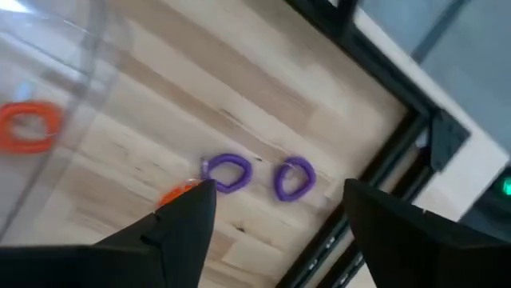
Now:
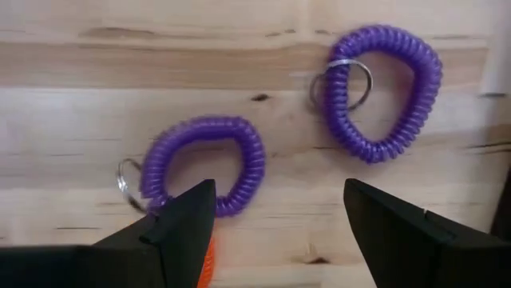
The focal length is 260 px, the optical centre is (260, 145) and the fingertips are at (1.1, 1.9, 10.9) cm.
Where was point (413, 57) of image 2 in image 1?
[309, 174]
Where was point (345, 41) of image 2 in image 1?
[293, 159]
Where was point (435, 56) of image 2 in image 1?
[316, 176]
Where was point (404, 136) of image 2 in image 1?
[295, 196]
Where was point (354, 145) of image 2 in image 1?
[279, 191]
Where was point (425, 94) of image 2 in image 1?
[308, 186]
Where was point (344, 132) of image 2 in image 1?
[278, 186]
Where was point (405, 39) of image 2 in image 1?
[309, 167]
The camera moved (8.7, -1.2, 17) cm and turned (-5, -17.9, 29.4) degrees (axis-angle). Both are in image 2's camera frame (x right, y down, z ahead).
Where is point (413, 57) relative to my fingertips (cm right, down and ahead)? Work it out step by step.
Same point in image 1: (309, 174)
Lens distortion: small
Without the rotation = (309, 174) rotated by (5, 17.9, -29.4) degrees = (401, 101)
Parallax in y = 101 - 57 = 44 px
Pixels from centre = 101 - 145 = -44 px
Depth = (focal length * move down - pixels from centre * move ahead) / parallax = (260 * (-1.2) - (-44) * 17) / 44 = (-312 - (-748)) / 44 = 436 / 44 = 9.9 cm
Right of the camera = (x - centre x) * depth / focal length = (413 - 260) * 9.9 / 260 = 5.8 cm
Down from the camera = (y - centre y) * depth / focal length = (57 - 145) * 9.9 / 260 = -3.4 cm
From the fingertips = (right, down, depth) - fingertips = (5.8, -3.4, 9.9) - (1.1, 1.9, 10.9) = (4.7, -5.3, -1.0) cm
Between the fingers? no
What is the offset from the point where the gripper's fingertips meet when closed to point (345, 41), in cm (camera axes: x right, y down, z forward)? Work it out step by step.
Same point in image 1: (293, 159)
Lens distortion: small
Without the rotation = (293, 159) rotated by (5, 17.9, -29.4) degrees = (375, 96)
Parallax in y = 96 - 41 = 55 px
Pixels from centre = 96 - 145 = -49 px
Depth = (focal length * move down - pixels from centre * move ahead) / parallax = (260 * (-1.2) - (-49) * 17) / 55 = (-312 - (-833)) / 55 = 521 / 55 = 9.5 cm
Right of the camera = (x - centre x) * depth / focal length = (345 - 260) * 9.5 / 260 = 3.1 cm
Down from the camera = (y - centre y) * depth / focal length = (41 - 145) * 9.5 / 260 = -3.8 cm
From the fingertips = (right, down, depth) - fingertips = (3.1, -3.8, 9.5) - (1.1, 1.9, 10.9) = (2.0, -5.7, -1.4) cm
Between the fingers? no
